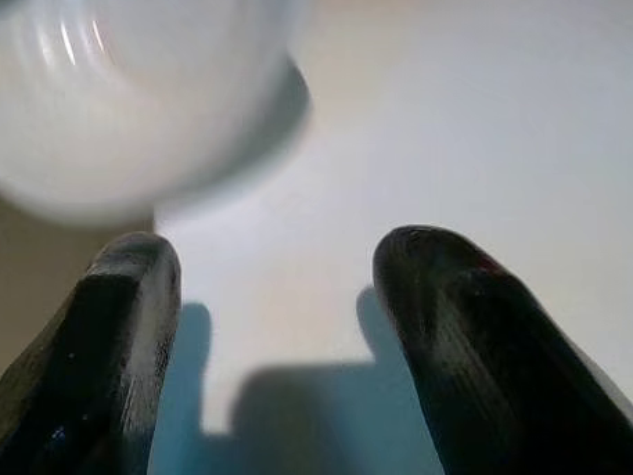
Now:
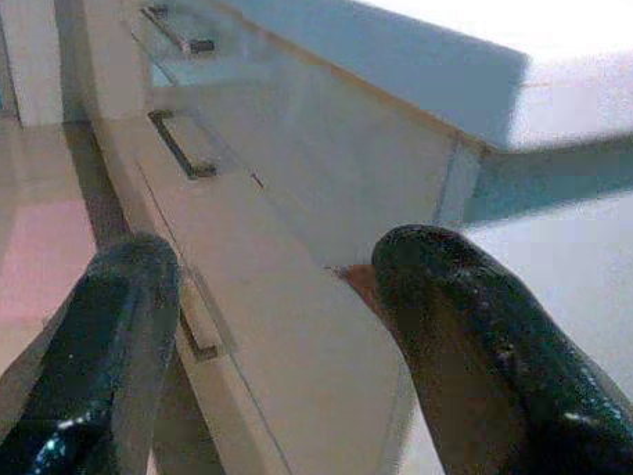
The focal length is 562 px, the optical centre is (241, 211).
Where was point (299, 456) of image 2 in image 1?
out of view
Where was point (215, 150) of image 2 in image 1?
hidden
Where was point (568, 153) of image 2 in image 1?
out of view
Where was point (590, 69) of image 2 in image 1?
out of view
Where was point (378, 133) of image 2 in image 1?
out of view
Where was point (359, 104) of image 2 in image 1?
out of view
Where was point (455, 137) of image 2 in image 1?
out of view
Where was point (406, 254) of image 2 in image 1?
on the gripper
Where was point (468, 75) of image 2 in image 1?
out of view
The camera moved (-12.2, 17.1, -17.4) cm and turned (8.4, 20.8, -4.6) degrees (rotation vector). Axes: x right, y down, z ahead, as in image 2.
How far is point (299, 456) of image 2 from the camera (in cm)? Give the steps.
Same point in image 1: out of view, so can't triangulate
Depth by eye ≈ 49.8 cm
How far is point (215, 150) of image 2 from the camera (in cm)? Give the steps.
Same point in image 1: hidden, so can't triangulate
Depth by eye ≈ 55.8 cm
